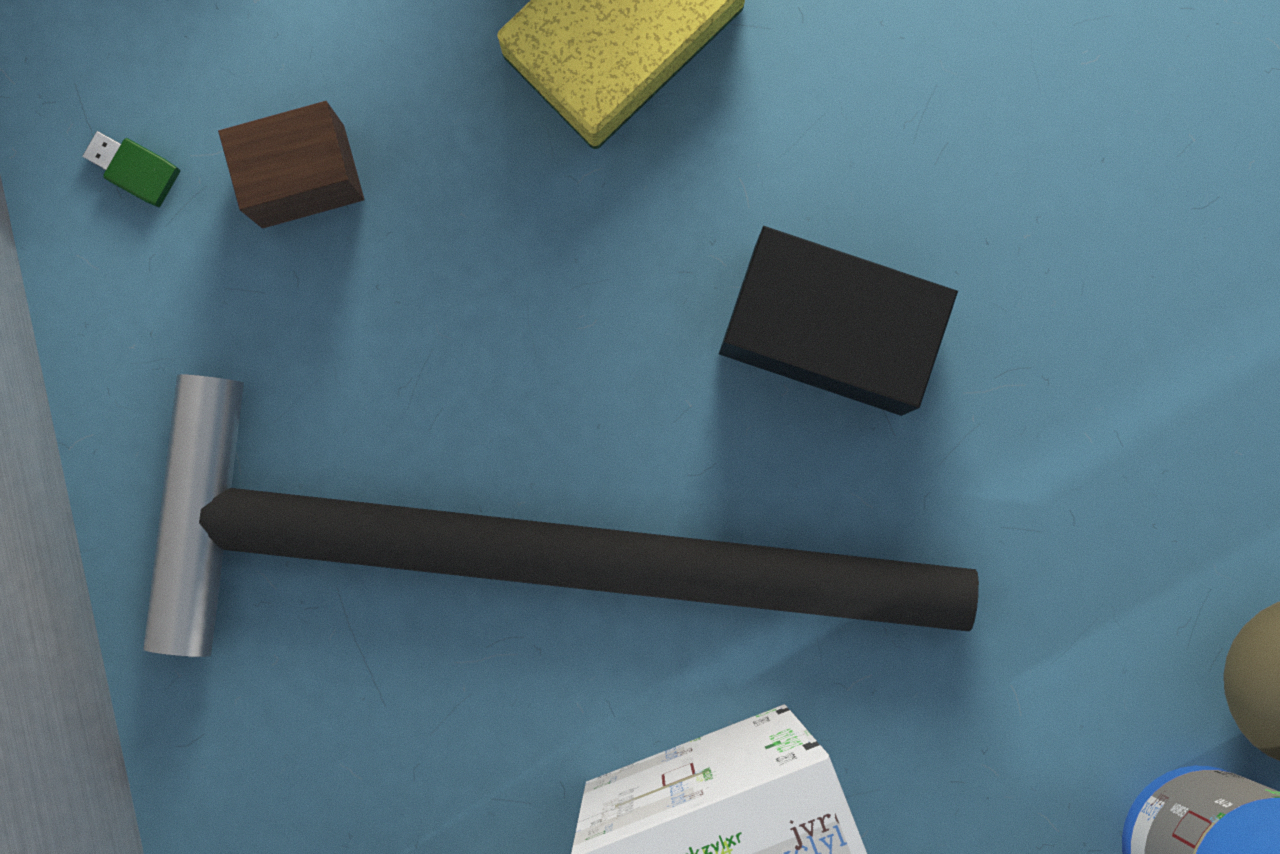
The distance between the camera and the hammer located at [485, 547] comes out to 784 millimeters.
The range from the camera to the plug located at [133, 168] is 808 millimeters.
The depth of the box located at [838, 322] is 760 millimeters.
